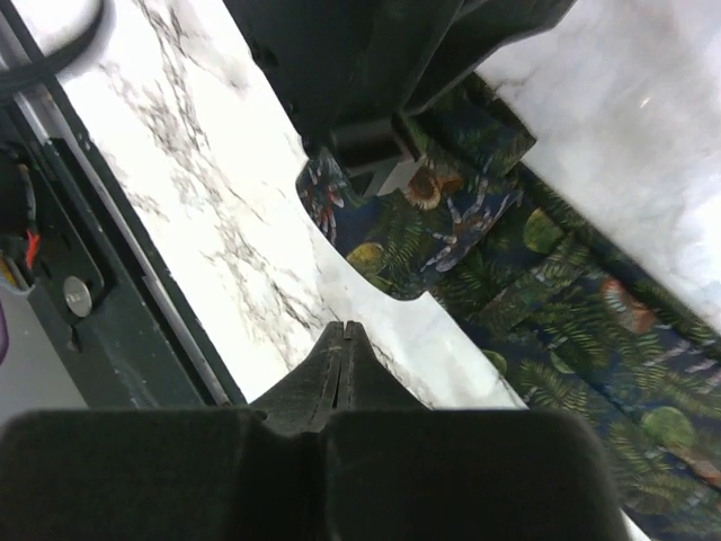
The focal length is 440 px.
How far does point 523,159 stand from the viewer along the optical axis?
0.540 ft

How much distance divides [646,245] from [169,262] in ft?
0.814

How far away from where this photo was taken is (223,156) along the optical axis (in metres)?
0.232

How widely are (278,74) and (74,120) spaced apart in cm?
28.2

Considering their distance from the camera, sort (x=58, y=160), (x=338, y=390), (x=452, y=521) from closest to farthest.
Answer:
(x=452, y=521), (x=338, y=390), (x=58, y=160)

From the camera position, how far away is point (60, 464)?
1.24 inches

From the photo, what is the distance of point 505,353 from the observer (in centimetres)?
17.6

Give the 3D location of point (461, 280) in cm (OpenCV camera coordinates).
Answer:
(4.0, 0.3, 17.9)

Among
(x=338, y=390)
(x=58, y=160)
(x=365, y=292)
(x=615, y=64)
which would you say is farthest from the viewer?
(x=58, y=160)

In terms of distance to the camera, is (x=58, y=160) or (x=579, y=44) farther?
(x=58, y=160)

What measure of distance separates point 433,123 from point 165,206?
189mm

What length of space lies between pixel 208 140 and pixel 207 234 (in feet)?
0.170

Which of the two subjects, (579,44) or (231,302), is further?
(231,302)

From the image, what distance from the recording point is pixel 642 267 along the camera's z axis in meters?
0.154

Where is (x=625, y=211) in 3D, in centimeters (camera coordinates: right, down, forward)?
(9.2, -2.1, 15.3)

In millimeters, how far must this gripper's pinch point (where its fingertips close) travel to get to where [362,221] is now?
38

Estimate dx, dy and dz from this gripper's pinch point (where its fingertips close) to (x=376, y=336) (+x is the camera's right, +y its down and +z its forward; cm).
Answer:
(1.2, 1.1, 6.4)

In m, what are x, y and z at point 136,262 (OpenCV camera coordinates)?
(-0.155, -0.007, 0.300)

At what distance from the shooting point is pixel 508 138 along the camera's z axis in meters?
0.129

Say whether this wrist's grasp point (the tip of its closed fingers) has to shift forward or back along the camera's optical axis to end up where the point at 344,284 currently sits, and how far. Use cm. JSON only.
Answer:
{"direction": "forward", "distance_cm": 6.6}

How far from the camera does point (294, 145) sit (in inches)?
8.28

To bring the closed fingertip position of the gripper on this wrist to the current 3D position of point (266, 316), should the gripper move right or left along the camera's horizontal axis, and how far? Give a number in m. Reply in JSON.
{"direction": "left", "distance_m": 0.047}

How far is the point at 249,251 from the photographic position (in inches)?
9.39

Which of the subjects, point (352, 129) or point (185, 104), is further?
point (185, 104)

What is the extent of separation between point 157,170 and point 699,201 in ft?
0.856

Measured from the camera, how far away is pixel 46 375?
37.5 centimetres

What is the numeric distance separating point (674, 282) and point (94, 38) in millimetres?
320
